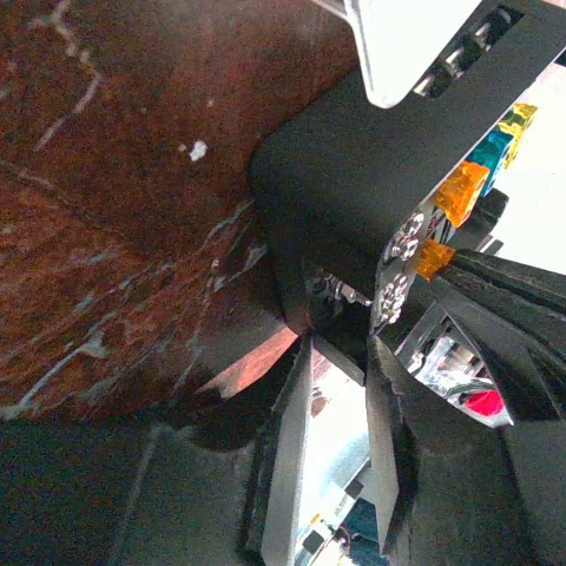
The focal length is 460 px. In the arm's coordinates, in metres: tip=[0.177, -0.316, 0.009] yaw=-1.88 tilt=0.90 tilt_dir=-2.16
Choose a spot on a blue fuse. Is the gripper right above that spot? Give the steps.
Blue fuse: pixel (492, 152)
Going straight down, the gripper lands at: (320, 340)
Gap right in the picture ≈ 0.048 m
Gap up in the picture ≈ 0.058 m
Picture right, in the arm's axes = (cos(yaw), sin(yaw)) = (cos(-1.88), sin(-1.88)) = (-0.304, -0.953)
Picture up, in the arm's axes = (-sin(yaw), cos(yaw)) = (0.953, -0.304)
Move = gap right × picture right + gap up × picture up = 0.048 × (-0.304, -0.953) + 0.058 × (0.953, -0.304) = (0.041, -0.063) m
New position = tip + move = (0.177, -0.316) + (0.041, -0.063) = (0.218, -0.379) m
Length of the move = √(0.041² + (-0.063)²) = 0.075 m
Lined up (within 0.02 m)? 0.075 ≥ 0.02, so no
